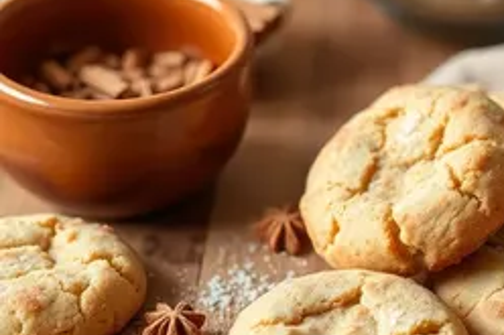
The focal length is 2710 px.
Find the depth of the star anise seen at 173,327. Measure in cm.
=> 81.7 centimeters
Could you check if the spot at 267,61 is closer to the camera than 200 centimeters?
=> Yes
Please report the distance between the lens and the spot at 429,31. Measure in cm.
=> 99.6 centimeters
